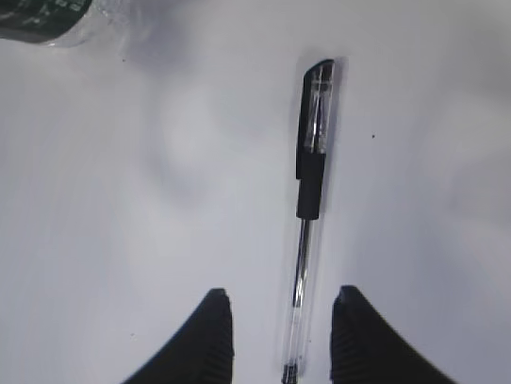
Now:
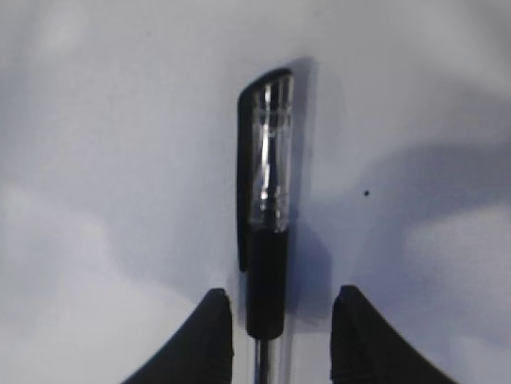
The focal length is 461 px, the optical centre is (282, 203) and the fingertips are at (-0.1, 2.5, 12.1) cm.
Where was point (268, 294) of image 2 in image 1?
[312, 190]
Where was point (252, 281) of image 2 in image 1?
[302, 184]
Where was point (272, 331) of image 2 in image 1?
[312, 215]
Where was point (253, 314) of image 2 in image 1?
[301, 203]
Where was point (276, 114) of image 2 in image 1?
[324, 83]
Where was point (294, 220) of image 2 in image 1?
[330, 151]
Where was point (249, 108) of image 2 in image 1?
[309, 80]
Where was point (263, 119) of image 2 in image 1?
[317, 86]
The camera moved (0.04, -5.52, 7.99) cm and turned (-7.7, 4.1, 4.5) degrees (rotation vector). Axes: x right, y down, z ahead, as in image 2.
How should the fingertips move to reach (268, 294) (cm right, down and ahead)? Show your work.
Match in image 1: (312, 190)
Lens distortion: small
With the camera's turn undone = (312, 190) rotated by (7.7, -4.1, -4.5) degrees = (276, 126)
Parallax in y = 126 - 294 = -168 px
Pixels from centre = 126 - 203 = -77 px
Depth = (focal length × move down - pixels from centre × move ahead) / parallax = (461 × (-5.52) - (-77) × 7.99) / (-168) = (-2544.72 - (-615.23)) / (-168) = -1929.49 / (-168) = 11.5 cm
Right of the camera = (x - centre x) × depth / focal length = (268 - 282) × 11.5 / 461 = -0.3 cm
Down from the camera = (y - centre y) × depth / focal length = (294 - 203) × 11.5 / 461 = 2.3 cm
Offset = (right, down, depth) - fingertips = (-0.3, 2.3, 11.5) - (-0.1, 2.5, 12.1) = (-0.2, -0.2, -0.6) cm
Between the fingers? yes
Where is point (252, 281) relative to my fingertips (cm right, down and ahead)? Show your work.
Match in image 1: (302, 184)
Lens distortion: small
With the camera's turn undone = (302, 184) rotated by (7.7, -4.1, -4.5) degrees = (265, 121)
Parallax in y = 121 - 281 = -160 px
Pixels from centre = 121 - 203 = -82 px
Depth = (focal length × move down - pixels from centre × move ahead) / parallax = (461 × (-5.52) - (-82) × 7.99) / (-160) = (-2544.72 - (-655.18)) / (-160) = -1889.54 / (-160) = 11.8 cm
Right of the camera = (x - centre x) × depth / focal length = (252 - 282) × 11.8 / 461 = -0.8 cm
Down from the camera = (y - centre y) × depth / focal length = (281 - 203) × 11.8 / 461 = 2.0 cm
Offset = (right, down, depth) - fingertips = (-0.8, 2.0, 11.8) - (-0.1, 2.5, 12.1) = (-0.7, -0.5, -0.3) cm
Between the fingers? yes
